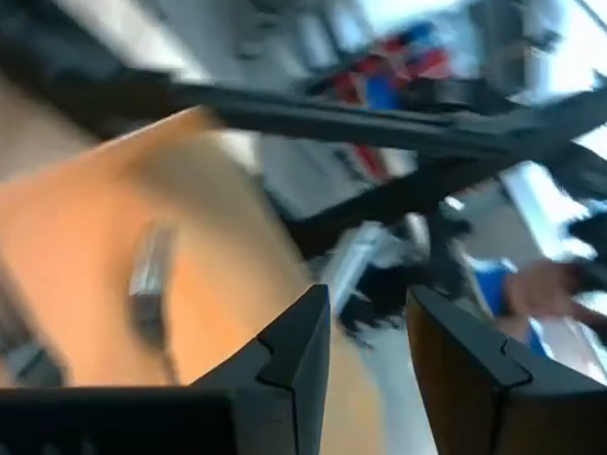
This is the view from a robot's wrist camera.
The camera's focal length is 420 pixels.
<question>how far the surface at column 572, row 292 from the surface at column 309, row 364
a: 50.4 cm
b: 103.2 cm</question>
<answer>a</answer>
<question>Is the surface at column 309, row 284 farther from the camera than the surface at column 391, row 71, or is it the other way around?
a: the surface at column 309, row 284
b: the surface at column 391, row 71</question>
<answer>b</answer>
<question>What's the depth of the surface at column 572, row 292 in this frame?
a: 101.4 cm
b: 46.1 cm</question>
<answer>b</answer>
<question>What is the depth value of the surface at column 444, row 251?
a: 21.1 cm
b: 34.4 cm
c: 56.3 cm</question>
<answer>c</answer>
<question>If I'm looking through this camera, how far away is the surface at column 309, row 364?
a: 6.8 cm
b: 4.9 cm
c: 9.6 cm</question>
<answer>a</answer>
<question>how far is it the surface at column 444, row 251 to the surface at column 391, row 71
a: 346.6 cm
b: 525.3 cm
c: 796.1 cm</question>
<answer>a</answer>
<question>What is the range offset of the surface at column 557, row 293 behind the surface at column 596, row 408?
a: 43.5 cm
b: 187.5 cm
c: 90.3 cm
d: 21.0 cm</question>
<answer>a</answer>
